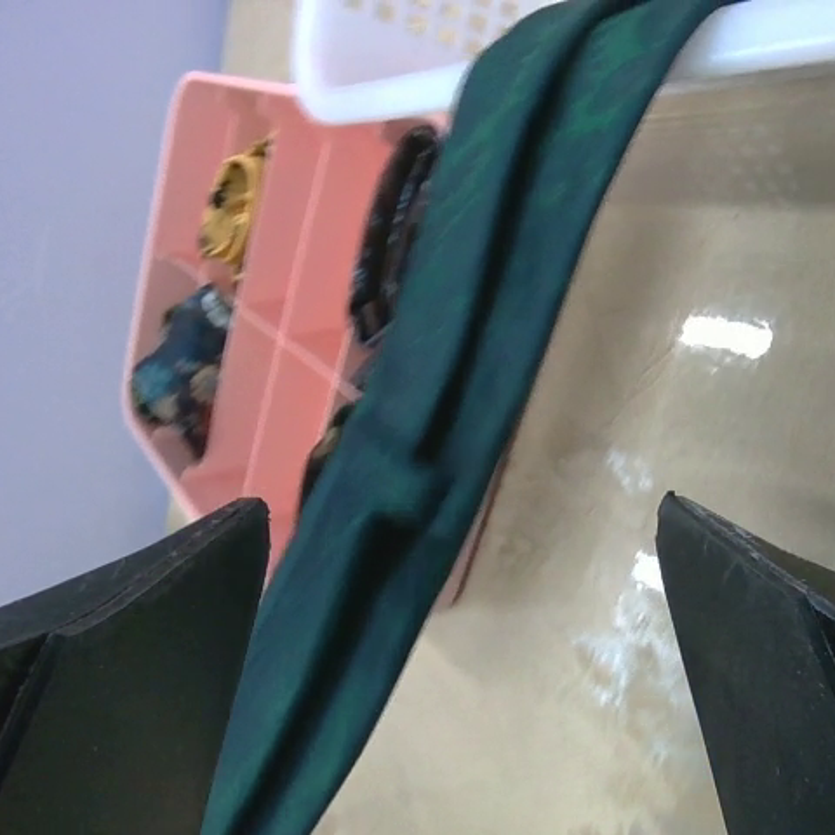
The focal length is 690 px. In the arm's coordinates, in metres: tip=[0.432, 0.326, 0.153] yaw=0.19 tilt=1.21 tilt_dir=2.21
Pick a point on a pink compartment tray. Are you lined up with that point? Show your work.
Pink compartment tray: pixel (291, 355)
Where the gripper would land if it went straight down: (473, 510)
Gap right in the image ≈ -0.198 m
Gap up in the image ≈ 0.078 m
Image right, in the arm's axes = (cos(yaw), sin(yaw)) = (cos(0.19), sin(0.19)) = (0.982, 0.189)
Image up, in the arm's axes = (-sin(yaw), cos(yaw)) = (-0.189, 0.982)
Move = gap right × image right + gap up × image up = -0.198 × (0.982, 0.189) + 0.078 × (-0.189, 0.982) = (-0.209, 0.039) m
Target = tip + move = (0.432, 0.326) + (-0.209, 0.039) = (0.223, 0.365) m
Distance to move = √((-0.209)² + 0.039²) = 0.213 m
Lined up (within 0.02 m)? 0.213 ≥ 0.02, so no
